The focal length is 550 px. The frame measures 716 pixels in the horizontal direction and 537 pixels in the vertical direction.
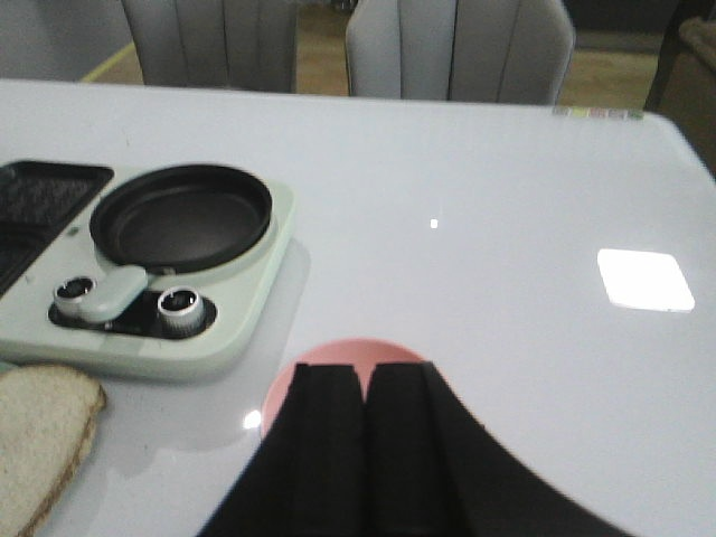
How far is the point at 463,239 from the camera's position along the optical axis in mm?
617

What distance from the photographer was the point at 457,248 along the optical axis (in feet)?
1.99

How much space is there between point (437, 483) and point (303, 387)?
0.03 metres

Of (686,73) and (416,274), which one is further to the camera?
(686,73)

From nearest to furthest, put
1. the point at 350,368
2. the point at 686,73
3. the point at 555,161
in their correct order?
the point at 350,368, the point at 555,161, the point at 686,73

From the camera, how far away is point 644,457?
1.366 ft

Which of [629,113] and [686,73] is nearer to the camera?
[629,113]

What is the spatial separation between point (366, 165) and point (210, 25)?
41.79 inches

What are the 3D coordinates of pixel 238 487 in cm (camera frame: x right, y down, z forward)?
(-1.6, 3.2, 7.7)

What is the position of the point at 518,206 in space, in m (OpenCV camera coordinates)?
(0.198, -0.059, 0.667)

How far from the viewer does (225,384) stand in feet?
1.52

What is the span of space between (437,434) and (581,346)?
0.46 m

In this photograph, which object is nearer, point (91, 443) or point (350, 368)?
point (350, 368)

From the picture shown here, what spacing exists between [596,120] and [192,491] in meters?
0.76

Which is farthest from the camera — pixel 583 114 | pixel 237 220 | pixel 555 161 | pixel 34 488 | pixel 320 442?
pixel 583 114

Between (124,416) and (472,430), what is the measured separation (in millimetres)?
417

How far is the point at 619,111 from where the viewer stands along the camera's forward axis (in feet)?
2.85

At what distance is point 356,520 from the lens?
0.232 ft

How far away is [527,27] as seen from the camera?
1.18 metres

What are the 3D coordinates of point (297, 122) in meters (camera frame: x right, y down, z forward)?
(-0.088, -0.202, 0.838)

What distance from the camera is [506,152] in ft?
2.52

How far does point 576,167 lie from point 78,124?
71.5cm

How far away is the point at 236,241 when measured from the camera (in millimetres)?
511
